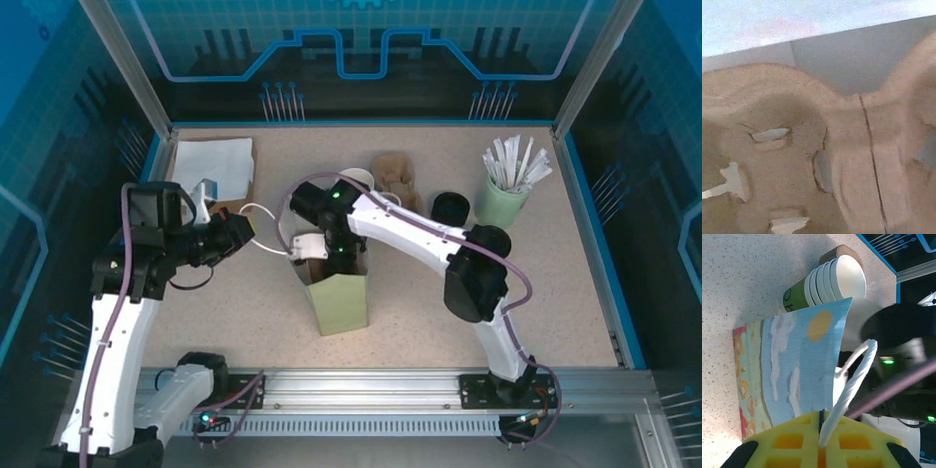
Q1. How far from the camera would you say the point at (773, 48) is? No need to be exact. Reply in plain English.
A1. That's 18 cm.

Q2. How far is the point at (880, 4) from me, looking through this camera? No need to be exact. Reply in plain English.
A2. About 17 cm.

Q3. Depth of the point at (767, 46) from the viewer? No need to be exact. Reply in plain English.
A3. About 18 cm.

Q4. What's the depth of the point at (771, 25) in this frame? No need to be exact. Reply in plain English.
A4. Its depth is about 18 cm.

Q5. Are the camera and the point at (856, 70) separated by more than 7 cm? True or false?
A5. true

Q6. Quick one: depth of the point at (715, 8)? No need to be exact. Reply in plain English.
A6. About 18 cm from the camera.

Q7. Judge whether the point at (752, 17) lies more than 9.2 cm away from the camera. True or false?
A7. true

